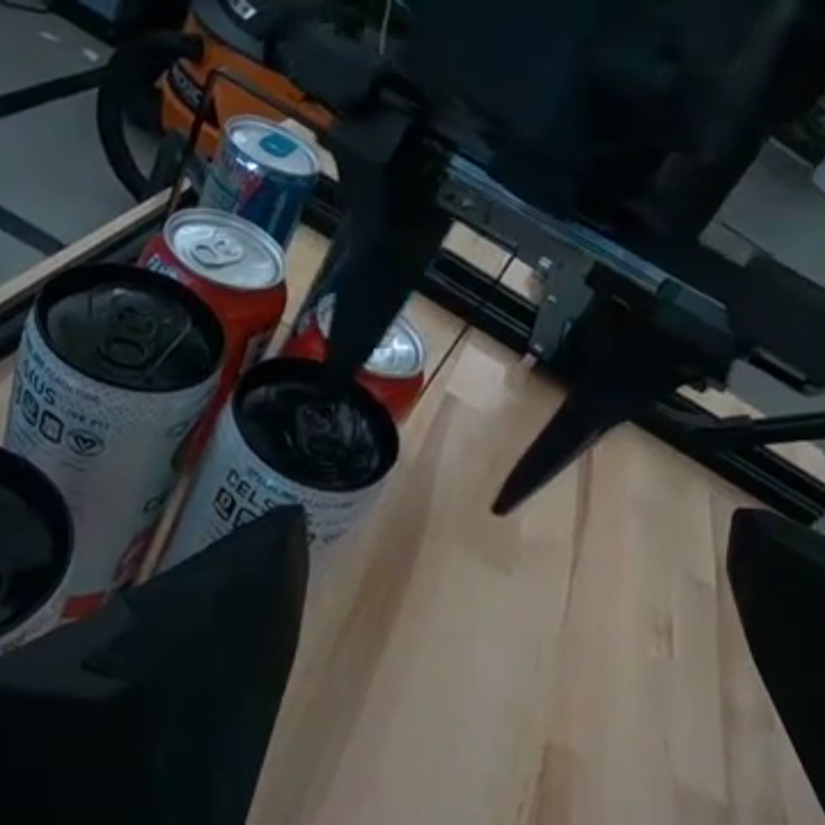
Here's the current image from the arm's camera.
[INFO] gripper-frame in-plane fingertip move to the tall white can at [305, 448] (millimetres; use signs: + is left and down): [60, 30]
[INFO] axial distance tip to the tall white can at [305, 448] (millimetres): 113
